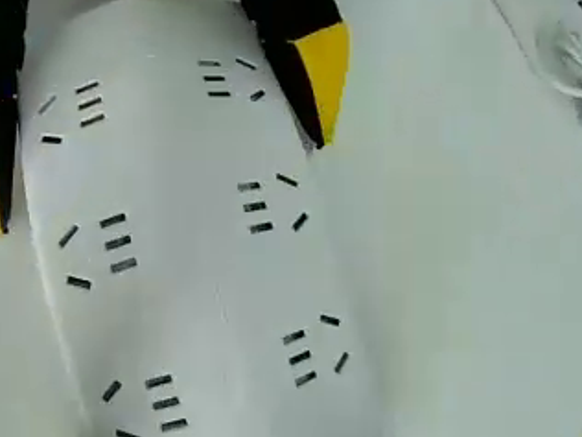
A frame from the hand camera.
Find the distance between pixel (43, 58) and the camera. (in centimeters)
10.6 centimeters
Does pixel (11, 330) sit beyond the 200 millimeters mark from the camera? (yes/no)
no
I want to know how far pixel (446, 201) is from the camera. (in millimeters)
175 millimeters
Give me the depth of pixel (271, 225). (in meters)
0.115 meters
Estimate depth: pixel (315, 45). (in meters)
0.124 meters
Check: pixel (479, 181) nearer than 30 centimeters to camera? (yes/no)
yes
